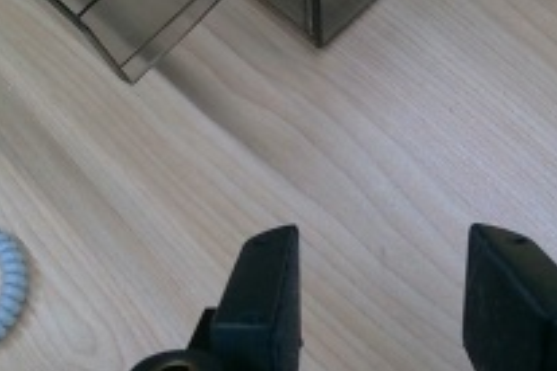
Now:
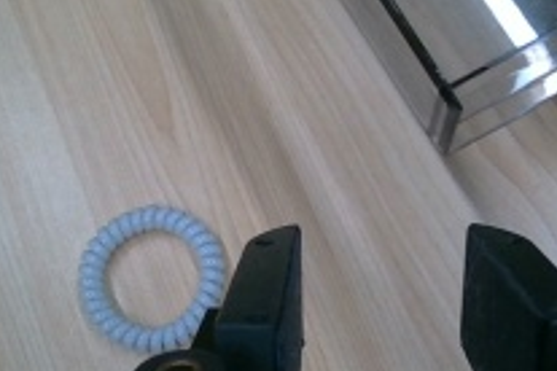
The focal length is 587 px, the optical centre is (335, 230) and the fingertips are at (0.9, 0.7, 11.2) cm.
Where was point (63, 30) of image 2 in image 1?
out of view
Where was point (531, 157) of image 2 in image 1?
[273, 80]
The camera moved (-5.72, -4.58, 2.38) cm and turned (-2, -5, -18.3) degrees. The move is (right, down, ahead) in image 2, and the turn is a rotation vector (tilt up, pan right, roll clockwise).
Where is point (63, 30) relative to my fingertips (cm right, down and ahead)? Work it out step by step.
Match in image 1: out of view, so can't triangulate
Depth by eye: about 23.9 cm
Right of the camera = (x - centre x) * depth / focal length = (63 - 335) * 23.9 / 587 = -11.1 cm
Down from the camera = (y - centre y) * depth / focal length = (30 - 230) * 23.9 / 587 = -8.1 cm
From the fingertips = (right, down, depth) - fingertips = (-11.1, -8.1, 23.9) - (0.9, 0.7, 11.2) = (-12.0, -8.8, 12.7) cm
Would the fingertips close on that exact spot? no
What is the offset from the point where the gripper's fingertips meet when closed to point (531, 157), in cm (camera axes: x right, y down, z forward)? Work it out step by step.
Match in image 1: (273, 80)
Lens distortion: small
Without the rotation = (273, 80) rotated by (2, 5, 18.3) degrees = (377, 55)
Parallax in x = 377 - 531 = -154 px
Pixels from centre = 377 - 335 = 42 px
Depth = (focal length * move right - pixels from centre * move ahead) / parallax = (587 * (-5.72) - 42 * 2.38) / (-154) = (-3357.64 - 99.96) / (-154) = -3457.6 / (-154) = 22.5 cm
Right of the camera = (x - centre x) * depth / focal length = (531 - 335) * 22.5 / 587 = 7.5 cm
Down from the camera = (y - centre y) * depth / focal length = (157 - 230) * 22.5 / 587 = -2.8 cm
From the fingertips = (right, down, depth) - fingertips = (7.5, -2.8, 22.5) - (0.9, 0.7, 11.2) = (6.6, -3.5, 11.3) cm
Would the fingertips close on that exact spot? no
